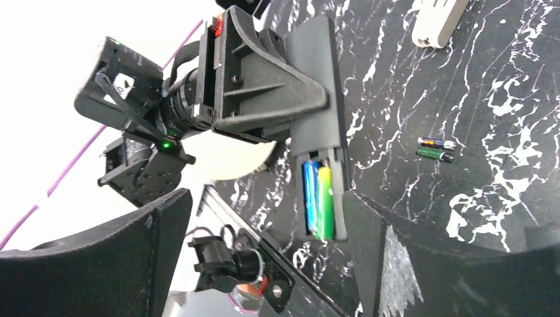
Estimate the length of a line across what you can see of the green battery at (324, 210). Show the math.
Physical span ≈ 4.3 cm
Edges: (324, 166), (324, 240)
Span in the image = 240 - 166 = 74 px
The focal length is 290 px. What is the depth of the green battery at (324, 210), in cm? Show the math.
Depth = focal length · physical span / span in the image = 290 · 4.3 / 74 = 16.9 cm
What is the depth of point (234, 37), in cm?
22.4
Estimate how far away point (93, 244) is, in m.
0.08
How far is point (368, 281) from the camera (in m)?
0.11
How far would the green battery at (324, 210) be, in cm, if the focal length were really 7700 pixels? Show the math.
Depth = focal length · physical span / span in the image = 7700 · 4.3 / 74 = 447.4 cm
